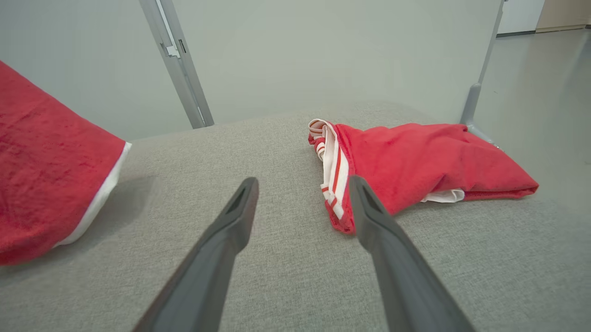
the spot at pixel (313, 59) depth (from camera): 28 inches
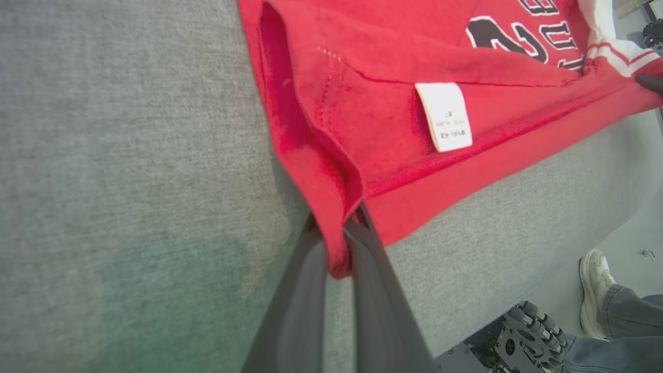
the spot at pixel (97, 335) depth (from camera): 3 inches
